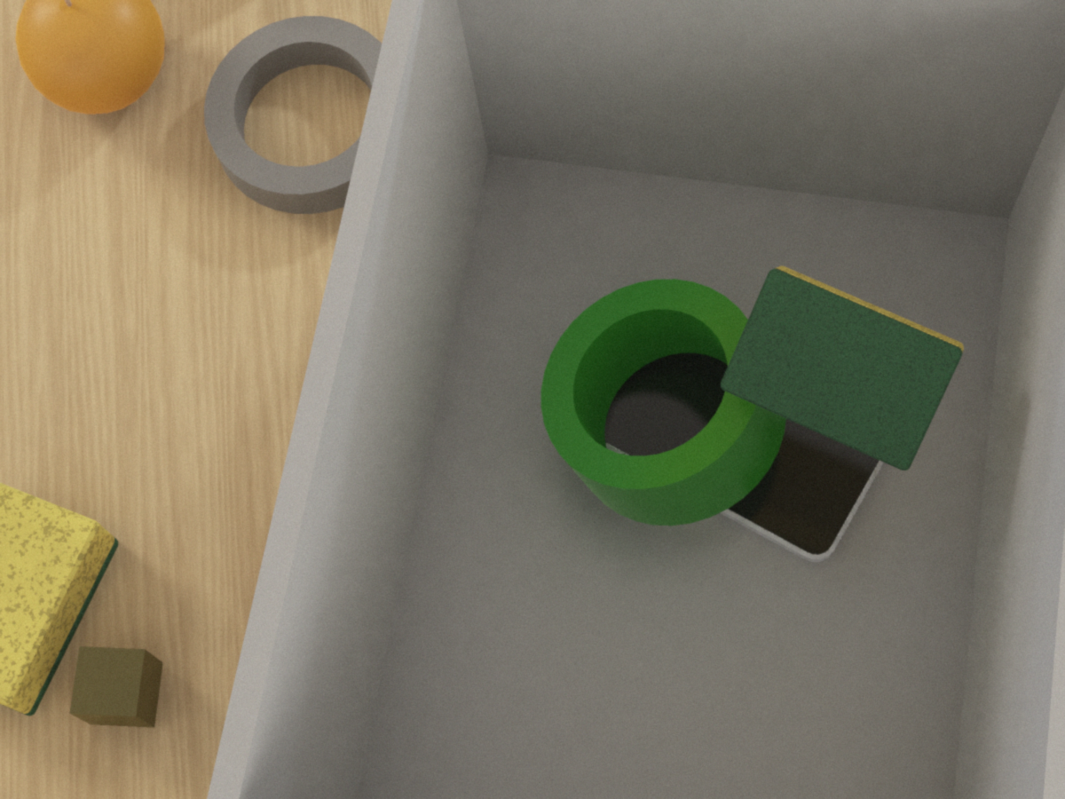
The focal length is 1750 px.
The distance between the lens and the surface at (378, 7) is 0.987 m.
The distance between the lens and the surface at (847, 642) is 0.843 m.
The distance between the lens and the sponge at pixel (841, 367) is 0.759 m.
